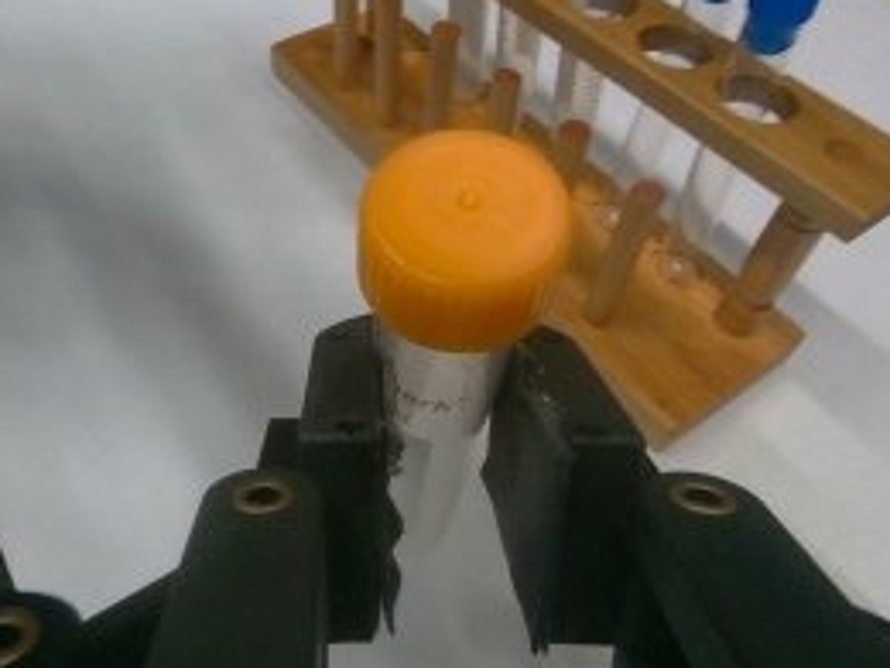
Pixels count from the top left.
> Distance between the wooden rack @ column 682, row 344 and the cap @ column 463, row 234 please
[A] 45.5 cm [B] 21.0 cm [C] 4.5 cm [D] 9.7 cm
[B]
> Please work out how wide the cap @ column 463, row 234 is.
1.6 cm
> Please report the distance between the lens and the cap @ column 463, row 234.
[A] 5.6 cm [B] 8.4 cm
[A]
